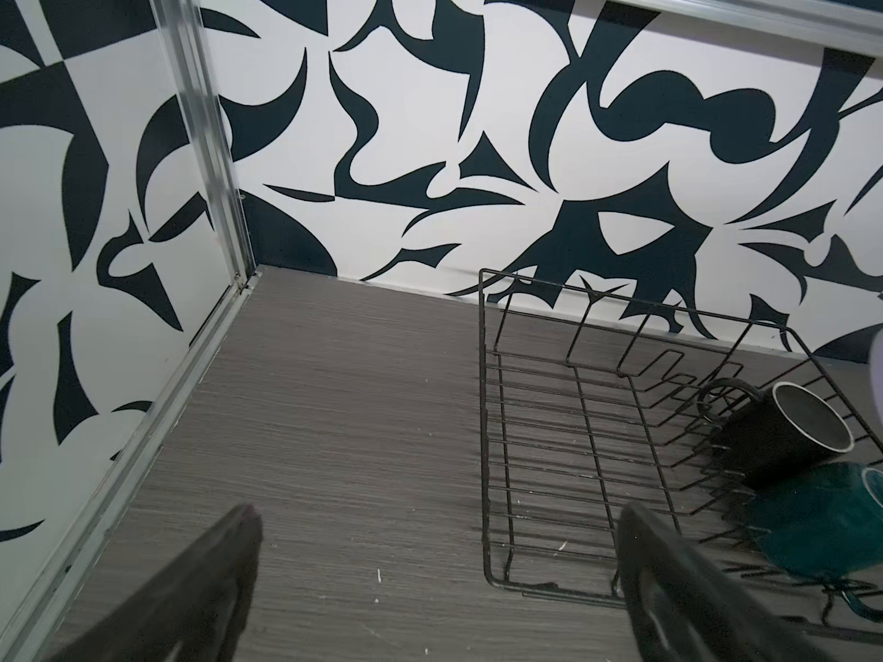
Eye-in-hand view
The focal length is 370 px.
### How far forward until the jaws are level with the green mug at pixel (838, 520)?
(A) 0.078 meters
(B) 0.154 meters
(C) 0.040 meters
(B) 0.154 meters

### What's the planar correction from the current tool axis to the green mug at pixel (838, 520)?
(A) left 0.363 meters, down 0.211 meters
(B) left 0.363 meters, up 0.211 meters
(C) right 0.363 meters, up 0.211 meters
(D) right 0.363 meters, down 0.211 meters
(D) right 0.363 meters, down 0.211 meters

